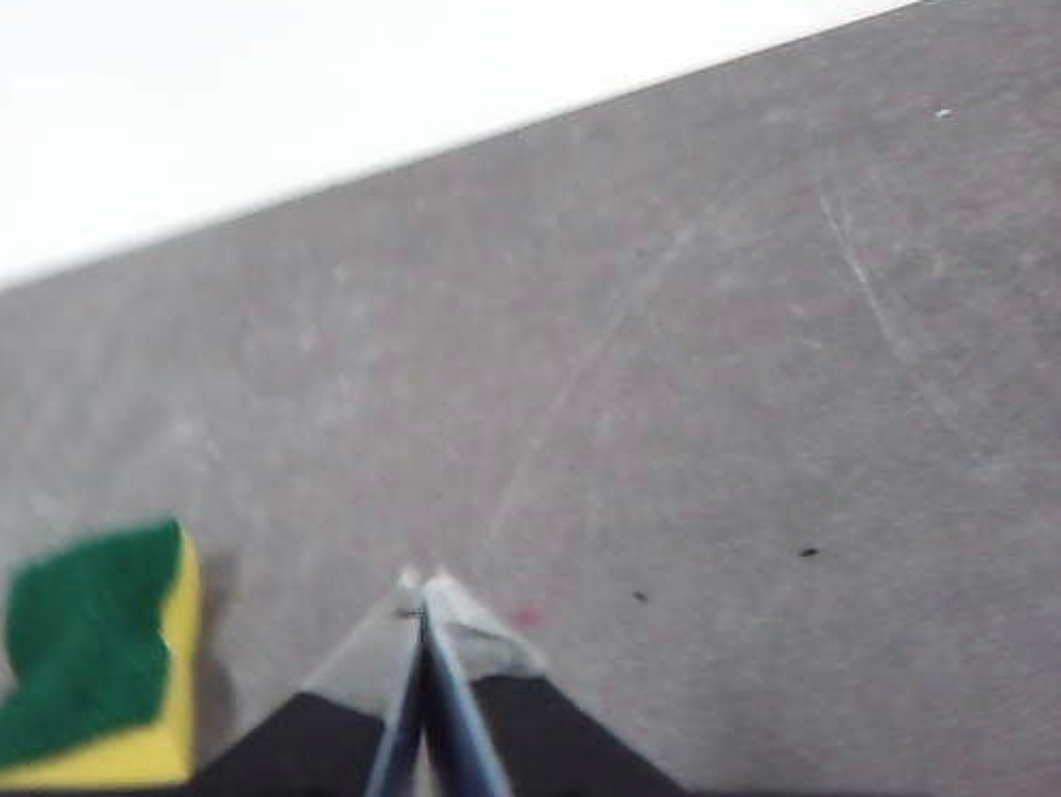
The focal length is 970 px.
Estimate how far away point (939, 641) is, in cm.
25.9
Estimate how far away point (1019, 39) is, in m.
0.597
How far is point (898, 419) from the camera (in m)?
0.337
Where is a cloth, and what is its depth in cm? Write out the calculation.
Pixel: (89, 654)
Endpoints: (5, 651), (196, 662)
Apparent span = sqrt((196 - 5)^2 + (662 - 651)^2) = 191 px
Physical span ≈ 6.3 cm
Distance = focal length * physical span / apparent span = 970 * 6.3 / 191 = 32.0 cm
